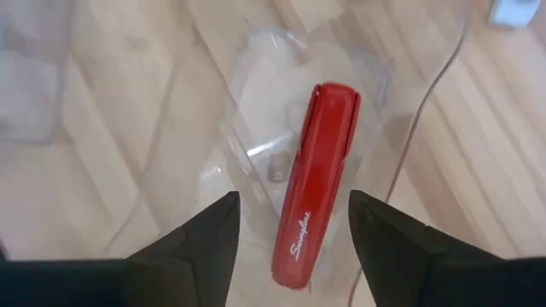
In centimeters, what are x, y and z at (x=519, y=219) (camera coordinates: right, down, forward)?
(21.8, 5.6, 23.9)

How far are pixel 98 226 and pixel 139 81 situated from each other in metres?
0.167

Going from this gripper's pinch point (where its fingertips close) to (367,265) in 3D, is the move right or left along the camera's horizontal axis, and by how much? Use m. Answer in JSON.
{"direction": "right", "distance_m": 0.021}

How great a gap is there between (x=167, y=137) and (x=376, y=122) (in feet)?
0.683

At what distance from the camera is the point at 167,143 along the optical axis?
288 mm

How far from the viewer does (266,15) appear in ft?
0.870

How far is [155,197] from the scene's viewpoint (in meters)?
0.293

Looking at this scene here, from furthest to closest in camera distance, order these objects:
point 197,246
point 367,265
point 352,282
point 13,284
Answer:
point 352,282 > point 367,265 > point 197,246 > point 13,284

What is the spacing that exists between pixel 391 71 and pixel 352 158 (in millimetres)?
86

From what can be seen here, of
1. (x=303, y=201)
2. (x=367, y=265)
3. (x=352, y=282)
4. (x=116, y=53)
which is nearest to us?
(x=367, y=265)

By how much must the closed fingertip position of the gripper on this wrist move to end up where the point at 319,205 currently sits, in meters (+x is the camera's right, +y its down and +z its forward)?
(0.026, 0.018, 0.096)

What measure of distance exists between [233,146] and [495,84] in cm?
24.2

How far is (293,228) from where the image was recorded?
206mm

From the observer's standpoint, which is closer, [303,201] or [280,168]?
[303,201]

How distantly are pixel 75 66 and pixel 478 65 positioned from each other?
40.1 cm

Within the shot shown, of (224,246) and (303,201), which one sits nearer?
(224,246)

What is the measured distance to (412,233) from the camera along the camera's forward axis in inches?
2.75

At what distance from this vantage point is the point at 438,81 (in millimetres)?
245

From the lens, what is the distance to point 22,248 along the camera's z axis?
0.324 metres

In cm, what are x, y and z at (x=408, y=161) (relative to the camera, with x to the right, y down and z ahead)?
(12.6, 0.6, 25.2)

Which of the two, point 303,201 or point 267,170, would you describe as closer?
point 303,201

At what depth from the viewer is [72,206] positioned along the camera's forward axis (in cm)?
31.0

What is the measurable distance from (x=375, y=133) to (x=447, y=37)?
10.3 cm

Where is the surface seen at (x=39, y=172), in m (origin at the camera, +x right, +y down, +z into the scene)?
(-0.265, 0.020, 0.315)

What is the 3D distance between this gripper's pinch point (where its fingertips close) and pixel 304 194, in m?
0.100

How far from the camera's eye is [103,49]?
29.5 cm

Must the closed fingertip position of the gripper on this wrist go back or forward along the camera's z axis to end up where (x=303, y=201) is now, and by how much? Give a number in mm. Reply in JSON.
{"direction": "forward", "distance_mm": 97}
